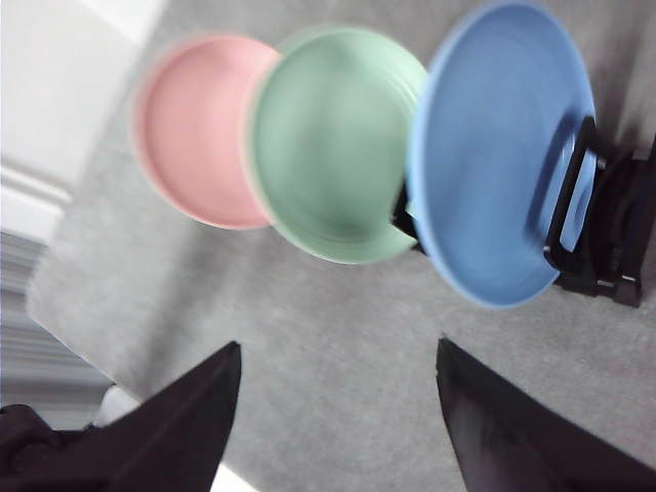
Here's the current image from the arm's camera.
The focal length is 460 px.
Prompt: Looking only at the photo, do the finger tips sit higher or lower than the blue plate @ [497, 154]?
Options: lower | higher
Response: lower

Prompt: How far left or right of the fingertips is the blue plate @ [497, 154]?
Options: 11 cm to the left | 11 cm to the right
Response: 11 cm to the right

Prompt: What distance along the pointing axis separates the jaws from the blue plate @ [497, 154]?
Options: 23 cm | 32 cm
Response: 23 cm

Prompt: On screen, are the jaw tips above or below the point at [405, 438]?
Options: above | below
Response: above

